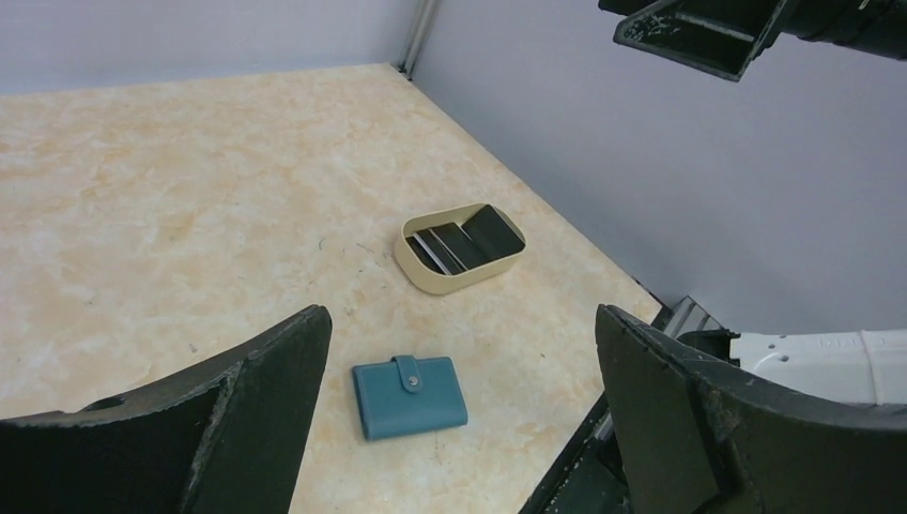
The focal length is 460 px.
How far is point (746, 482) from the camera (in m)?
0.070
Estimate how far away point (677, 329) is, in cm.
73.7
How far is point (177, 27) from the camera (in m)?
0.603
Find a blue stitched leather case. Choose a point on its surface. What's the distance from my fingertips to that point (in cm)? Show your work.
Where the fingertips would meet: at (460, 317), depth ≈ 14.9 cm
Blue stitched leather case: at (408, 388), depth ≈ 45.4 cm
Forward = object depth - fingertip depth = 45.4 - 14.9 = 30.5 cm
Right of the fingertips ≈ -5.2 cm
Down from the fingertips ≈ 10.9 cm
Distance = sqrt(forward^2 + right^2 + down^2) = sqrt(30.5^2 + (-5.2)^2 + 10.9^2) = 32.8 cm
